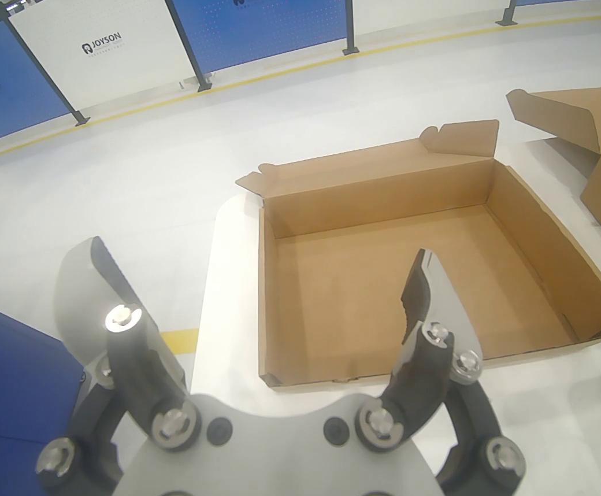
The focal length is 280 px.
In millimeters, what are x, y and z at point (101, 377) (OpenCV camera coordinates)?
(-58, 38, 75)

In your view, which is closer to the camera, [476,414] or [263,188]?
[476,414]

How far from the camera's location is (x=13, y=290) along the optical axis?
1.471 meters

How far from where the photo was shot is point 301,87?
239.2 centimetres

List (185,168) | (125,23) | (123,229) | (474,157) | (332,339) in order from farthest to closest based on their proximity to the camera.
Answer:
(125,23), (185,168), (123,229), (474,157), (332,339)

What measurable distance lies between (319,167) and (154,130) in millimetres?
2461

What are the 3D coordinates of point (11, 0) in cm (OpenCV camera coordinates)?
(-267.3, -230.0, 202.6)

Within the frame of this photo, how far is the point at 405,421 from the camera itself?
0.212 feet

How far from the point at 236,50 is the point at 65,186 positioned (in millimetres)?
2008

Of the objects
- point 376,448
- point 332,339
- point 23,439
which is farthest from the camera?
point 23,439

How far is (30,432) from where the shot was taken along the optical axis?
79.2 cm

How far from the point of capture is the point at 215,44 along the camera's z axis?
2517 mm

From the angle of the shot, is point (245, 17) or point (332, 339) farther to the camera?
point (245, 17)

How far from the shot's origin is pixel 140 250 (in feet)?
4.908

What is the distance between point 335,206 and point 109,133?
3.082 metres

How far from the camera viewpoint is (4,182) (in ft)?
7.769

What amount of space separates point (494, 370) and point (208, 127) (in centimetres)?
245.7

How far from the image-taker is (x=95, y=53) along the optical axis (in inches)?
94.88

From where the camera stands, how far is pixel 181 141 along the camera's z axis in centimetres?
215.5

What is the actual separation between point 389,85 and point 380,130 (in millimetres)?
637

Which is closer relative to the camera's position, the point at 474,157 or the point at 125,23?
the point at 474,157

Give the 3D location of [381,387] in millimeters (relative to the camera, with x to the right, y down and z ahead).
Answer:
(80, 138, 279)

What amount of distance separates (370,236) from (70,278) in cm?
35.9
